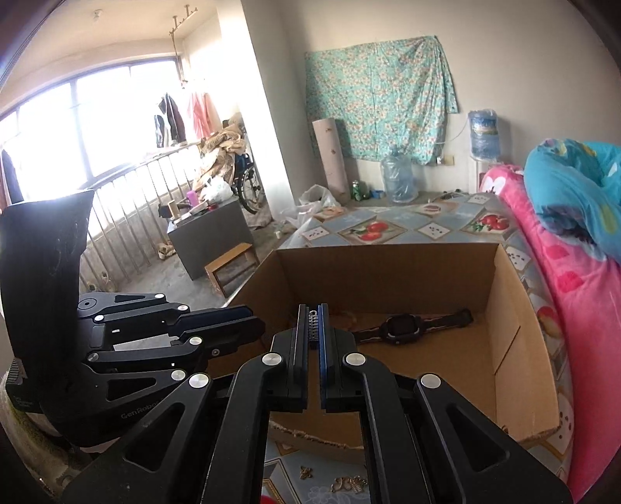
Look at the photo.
What depth would a depth sensor at the camera report for the grey cabinet located at x=210, y=233?
=> 1.35 m
Say how far the grey cabinet located at x=210, y=233 is from the open cardboard box located at x=505, y=310.
=> 1.46 m
Could you work out the distance between the black watch located at x=404, y=330 and the spot at x=231, y=68?
=> 1.93 m
Less than 0.46 m between the lens and the black watch located at x=404, y=330? Reply YES or NO.
=> YES
What depth does the camera see the spot at x=132, y=160 at?
=> 1.51 m
Could you work out the distance between the spot at x=471, y=346 and the spot at x=323, y=98?
=> 2.17 m
